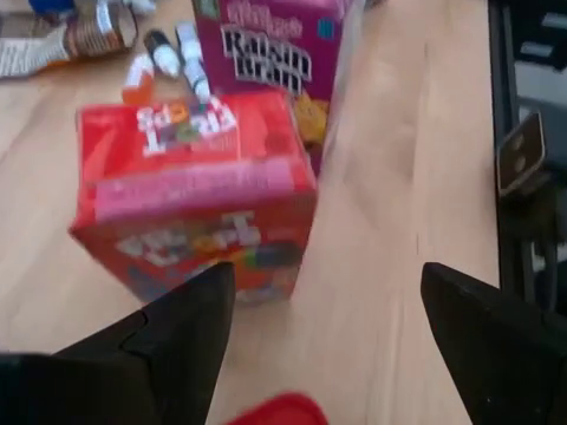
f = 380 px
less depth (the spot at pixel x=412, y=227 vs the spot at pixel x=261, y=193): The spot at pixel x=261, y=193
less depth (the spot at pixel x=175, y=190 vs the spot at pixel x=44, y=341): The spot at pixel x=175, y=190
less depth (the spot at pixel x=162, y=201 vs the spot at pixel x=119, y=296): The spot at pixel x=162, y=201
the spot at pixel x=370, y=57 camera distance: 12.7 inches
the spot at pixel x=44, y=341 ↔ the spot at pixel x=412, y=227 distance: 8.7 inches
